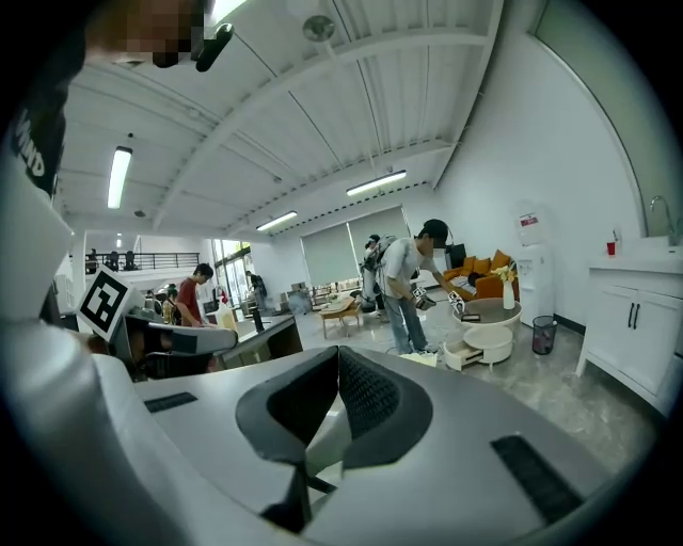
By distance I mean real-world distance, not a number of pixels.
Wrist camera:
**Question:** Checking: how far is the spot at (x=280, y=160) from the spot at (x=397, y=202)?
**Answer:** 321 centimetres

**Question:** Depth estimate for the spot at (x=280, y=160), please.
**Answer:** 210 centimetres

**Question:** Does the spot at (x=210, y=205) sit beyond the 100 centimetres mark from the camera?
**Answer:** yes

